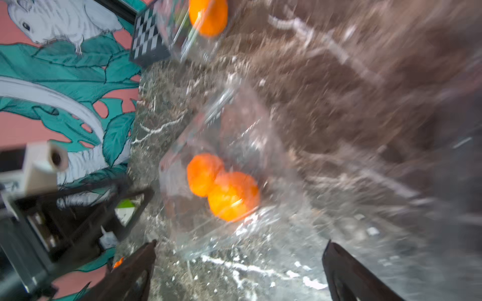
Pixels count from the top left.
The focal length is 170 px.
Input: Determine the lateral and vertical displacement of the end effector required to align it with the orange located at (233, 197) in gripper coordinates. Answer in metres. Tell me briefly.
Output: Move the gripper 0.007m left and 0.028m down.
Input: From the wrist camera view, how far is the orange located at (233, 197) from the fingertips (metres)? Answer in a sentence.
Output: The separation between the fingertips and the orange located at (233, 197) measures 0.083m.
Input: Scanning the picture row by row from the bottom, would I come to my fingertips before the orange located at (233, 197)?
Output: Yes.
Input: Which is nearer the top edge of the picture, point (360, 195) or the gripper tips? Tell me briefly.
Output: Point (360, 195) is closer to the top edge than the gripper tips.
